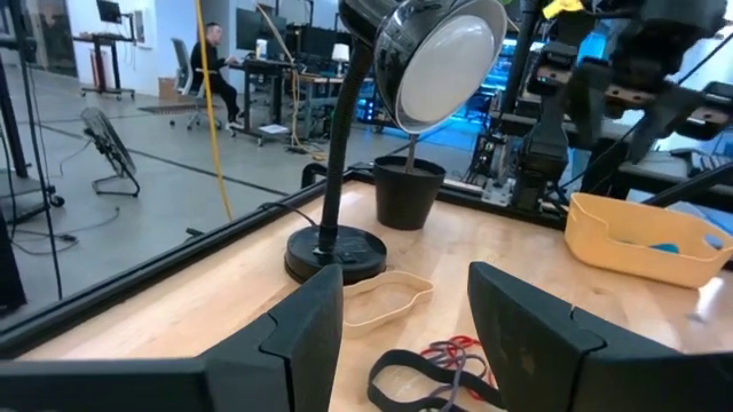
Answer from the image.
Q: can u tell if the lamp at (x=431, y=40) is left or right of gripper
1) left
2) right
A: 2)
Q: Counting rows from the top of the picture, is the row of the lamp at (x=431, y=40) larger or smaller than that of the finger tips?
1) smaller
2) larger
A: 1)
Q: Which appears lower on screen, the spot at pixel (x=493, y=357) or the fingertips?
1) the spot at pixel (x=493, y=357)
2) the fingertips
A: 1)
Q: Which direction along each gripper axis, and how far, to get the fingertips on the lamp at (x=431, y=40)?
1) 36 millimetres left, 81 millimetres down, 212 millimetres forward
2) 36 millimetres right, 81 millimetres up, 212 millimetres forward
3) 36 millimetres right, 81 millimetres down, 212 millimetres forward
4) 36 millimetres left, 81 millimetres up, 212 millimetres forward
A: 2)
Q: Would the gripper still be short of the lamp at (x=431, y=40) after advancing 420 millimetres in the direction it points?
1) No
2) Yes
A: 1)
